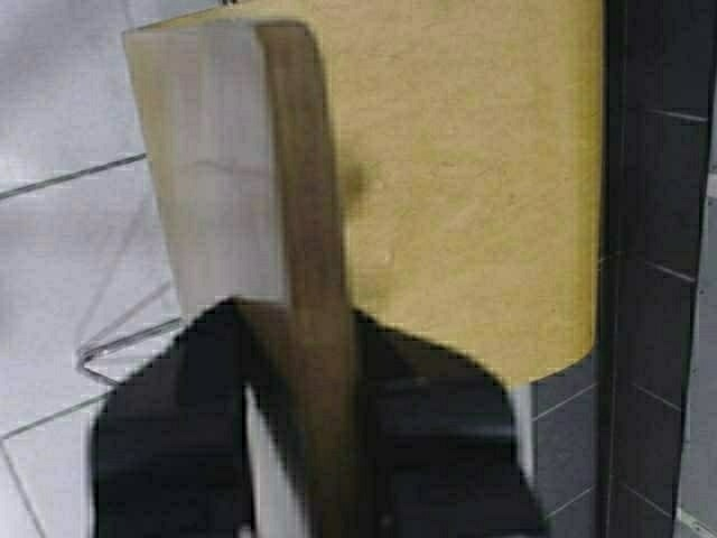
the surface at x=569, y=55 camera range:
60cm
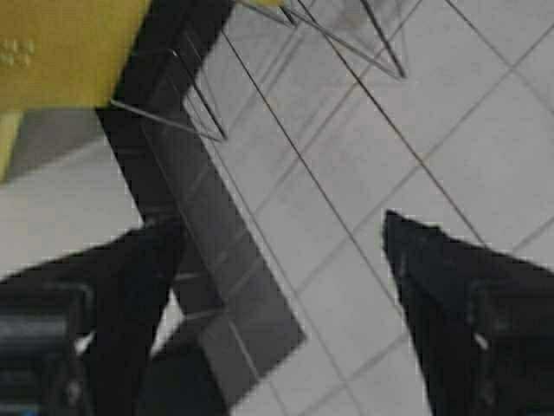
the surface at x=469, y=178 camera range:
127cm
